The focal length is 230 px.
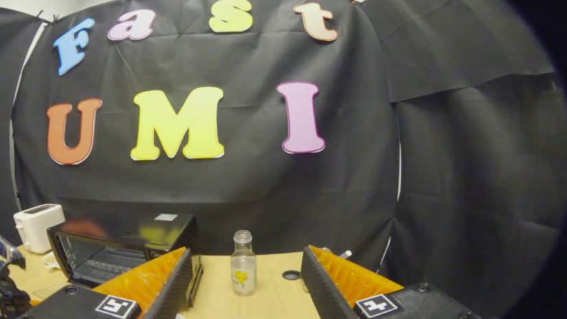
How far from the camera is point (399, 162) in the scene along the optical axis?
0.875 metres

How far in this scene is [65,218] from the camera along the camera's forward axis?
21.22 inches

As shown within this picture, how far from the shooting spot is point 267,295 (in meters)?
0.433

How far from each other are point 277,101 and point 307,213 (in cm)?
48.7

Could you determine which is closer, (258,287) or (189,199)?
(258,287)

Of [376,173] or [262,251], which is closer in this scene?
[262,251]

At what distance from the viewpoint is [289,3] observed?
2.759 feet

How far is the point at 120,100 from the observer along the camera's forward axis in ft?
2.167

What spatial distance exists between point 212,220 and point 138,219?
32.1 centimetres

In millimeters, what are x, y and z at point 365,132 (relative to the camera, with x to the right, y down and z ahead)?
(342, -125, 862)

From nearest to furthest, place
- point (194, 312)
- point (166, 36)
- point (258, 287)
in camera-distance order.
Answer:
point (194, 312), point (258, 287), point (166, 36)

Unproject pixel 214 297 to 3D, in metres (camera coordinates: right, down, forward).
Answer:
(-0.144, 0.373, 0.403)

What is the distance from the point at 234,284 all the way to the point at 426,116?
0.888 metres

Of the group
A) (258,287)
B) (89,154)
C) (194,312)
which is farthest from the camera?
(89,154)

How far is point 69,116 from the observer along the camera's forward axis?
1.881 feet

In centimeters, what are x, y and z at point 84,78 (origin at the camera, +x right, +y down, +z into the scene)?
(-83.6, -42.4, 59.3)

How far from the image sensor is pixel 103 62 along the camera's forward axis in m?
0.622

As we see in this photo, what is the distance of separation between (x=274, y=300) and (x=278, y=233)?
1.213 feet

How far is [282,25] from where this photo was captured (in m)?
0.822

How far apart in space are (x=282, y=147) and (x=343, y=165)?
10.09 inches

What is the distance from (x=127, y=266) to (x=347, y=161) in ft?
2.802

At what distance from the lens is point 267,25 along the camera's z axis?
812 millimetres
